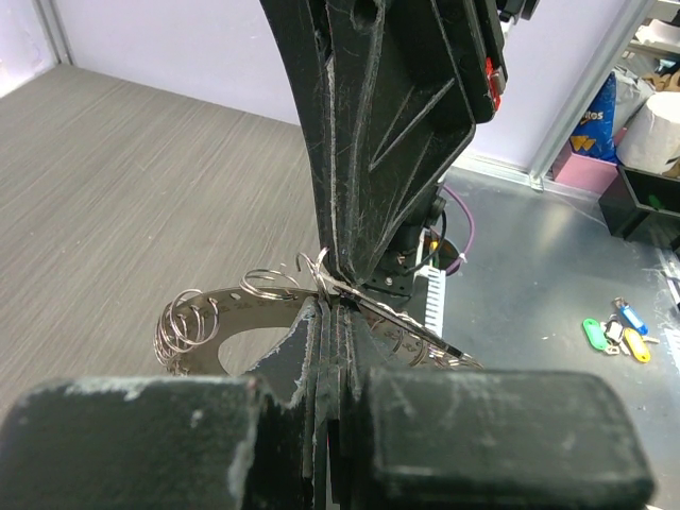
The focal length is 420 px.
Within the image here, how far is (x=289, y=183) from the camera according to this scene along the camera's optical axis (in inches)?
28.02

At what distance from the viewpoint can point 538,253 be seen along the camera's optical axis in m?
0.689

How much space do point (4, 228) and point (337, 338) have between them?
0.648 m

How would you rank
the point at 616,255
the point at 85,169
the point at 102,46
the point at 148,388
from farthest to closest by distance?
1. the point at 102,46
2. the point at 616,255
3. the point at 85,169
4. the point at 148,388

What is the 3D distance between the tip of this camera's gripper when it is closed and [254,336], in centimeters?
38.3

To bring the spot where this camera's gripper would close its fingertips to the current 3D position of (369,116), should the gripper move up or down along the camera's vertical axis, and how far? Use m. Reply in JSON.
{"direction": "up", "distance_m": 0.062}

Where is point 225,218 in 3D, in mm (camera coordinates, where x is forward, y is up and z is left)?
(634, 59, 175)

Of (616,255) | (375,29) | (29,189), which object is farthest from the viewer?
(616,255)

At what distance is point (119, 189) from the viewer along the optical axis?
640 mm

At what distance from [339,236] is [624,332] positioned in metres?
0.628

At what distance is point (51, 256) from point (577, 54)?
2.766 ft

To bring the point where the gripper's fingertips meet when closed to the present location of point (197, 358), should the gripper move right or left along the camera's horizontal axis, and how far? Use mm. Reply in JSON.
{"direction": "left", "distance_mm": 57}

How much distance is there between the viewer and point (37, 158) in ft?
2.154

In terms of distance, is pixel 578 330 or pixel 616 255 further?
pixel 616 255

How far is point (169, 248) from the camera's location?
580 millimetres

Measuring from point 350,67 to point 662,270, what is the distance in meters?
0.805

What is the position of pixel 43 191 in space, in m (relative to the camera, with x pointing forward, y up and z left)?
(0.612, 0.097, 0.442)

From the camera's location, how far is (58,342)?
18.39 inches

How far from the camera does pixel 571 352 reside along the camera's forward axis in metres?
0.567

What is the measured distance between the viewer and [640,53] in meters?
1.562

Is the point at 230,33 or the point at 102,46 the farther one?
the point at 102,46

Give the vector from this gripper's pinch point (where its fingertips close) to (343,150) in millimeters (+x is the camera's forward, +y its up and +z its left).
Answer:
(-21, 51, -4)

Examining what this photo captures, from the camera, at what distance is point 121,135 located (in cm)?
72.8

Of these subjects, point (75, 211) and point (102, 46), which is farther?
point (102, 46)

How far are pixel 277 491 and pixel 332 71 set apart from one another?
119mm

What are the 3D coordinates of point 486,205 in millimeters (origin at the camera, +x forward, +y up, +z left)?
(753, 94, -262)
